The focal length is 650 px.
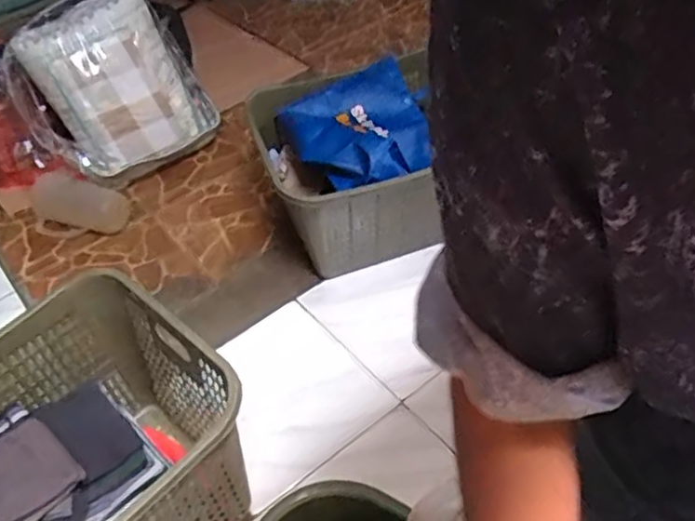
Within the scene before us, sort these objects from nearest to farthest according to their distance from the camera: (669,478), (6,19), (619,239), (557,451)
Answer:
1. (619,239)
2. (557,451)
3. (669,478)
4. (6,19)

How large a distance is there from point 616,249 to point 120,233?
5.546 feet

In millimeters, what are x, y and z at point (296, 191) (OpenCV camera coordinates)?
(-123, -168, 1597)

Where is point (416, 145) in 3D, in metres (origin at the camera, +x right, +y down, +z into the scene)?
(0.168, -0.279, 1.581)

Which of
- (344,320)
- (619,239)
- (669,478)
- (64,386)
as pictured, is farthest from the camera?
(344,320)

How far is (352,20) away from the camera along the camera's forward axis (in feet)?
8.049

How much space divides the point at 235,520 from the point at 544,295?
94.8 centimetres

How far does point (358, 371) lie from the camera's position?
144.8 centimetres

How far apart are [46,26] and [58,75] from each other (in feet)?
0.425

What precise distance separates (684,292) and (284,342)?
1.302 metres

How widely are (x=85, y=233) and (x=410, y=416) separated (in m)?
1.041

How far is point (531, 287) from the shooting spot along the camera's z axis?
295 millimetres

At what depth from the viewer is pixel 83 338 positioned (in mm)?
1158

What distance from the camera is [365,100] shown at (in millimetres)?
1611

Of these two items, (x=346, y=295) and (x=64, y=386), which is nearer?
(x=64, y=386)

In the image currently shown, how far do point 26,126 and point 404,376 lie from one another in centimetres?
120.0

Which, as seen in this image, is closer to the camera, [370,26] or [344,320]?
[344,320]

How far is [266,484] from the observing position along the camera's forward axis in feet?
4.226

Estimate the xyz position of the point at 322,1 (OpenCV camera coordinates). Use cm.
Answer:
(-9.3, -97.7, 247.6)

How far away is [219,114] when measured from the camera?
6.570 feet

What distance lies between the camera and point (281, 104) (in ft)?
5.218

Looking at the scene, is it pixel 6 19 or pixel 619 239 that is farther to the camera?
pixel 6 19

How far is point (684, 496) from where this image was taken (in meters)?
0.581
